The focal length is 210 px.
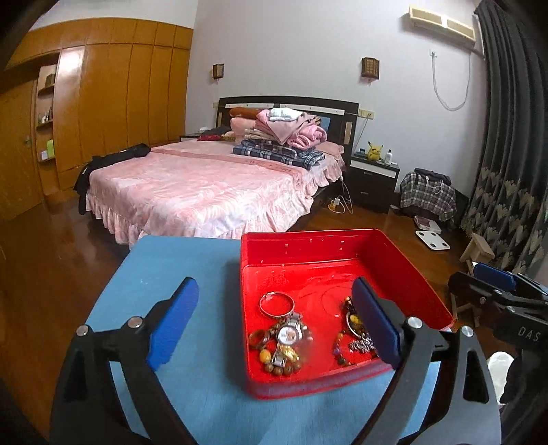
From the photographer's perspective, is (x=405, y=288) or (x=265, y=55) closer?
(x=405, y=288)

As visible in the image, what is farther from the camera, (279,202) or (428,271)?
(428,271)

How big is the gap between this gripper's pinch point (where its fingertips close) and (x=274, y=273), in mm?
216

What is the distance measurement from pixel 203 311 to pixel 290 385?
6.48 inches

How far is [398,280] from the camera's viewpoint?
0.286 m

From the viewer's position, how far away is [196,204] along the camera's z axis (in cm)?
66.2

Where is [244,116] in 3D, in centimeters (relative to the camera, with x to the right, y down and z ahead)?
(-27.6, -95.9, 167.5)

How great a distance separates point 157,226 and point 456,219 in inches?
96.52

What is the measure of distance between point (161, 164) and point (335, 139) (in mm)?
1770

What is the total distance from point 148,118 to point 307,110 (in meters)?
2.349

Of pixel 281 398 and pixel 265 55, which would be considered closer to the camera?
pixel 281 398

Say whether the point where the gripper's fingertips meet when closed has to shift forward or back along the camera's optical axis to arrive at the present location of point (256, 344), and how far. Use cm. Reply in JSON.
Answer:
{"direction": "forward", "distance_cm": 8.5}

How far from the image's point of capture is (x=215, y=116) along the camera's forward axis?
9.241ft

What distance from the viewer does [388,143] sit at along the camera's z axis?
1.918m

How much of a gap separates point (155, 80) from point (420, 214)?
396.6 cm

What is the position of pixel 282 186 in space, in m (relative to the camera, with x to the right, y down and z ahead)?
(0.037, -0.190, 1.035)

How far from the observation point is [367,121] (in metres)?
1.930

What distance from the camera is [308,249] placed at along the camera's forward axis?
1.154 ft

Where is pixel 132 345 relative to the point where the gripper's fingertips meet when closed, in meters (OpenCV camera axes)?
(-0.052, 0.009, -0.076)

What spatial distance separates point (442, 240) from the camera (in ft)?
4.802

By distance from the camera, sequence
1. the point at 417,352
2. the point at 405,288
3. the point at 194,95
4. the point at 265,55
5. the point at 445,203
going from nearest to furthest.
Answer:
1. the point at 417,352
2. the point at 405,288
3. the point at 445,203
4. the point at 265,55
5. the point at 194,95

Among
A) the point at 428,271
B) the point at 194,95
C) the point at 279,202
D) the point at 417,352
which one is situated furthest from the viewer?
the point at 194,95

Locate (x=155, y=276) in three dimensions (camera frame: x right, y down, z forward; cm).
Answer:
(-19.9, 8.6, 30.2)

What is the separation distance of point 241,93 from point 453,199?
2906 millimetres

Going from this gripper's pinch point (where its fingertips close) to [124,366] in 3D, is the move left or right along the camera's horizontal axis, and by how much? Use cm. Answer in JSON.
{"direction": "left", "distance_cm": 5.0}

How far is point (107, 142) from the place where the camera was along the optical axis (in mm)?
2026

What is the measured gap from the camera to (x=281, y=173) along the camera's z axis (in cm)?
111.5
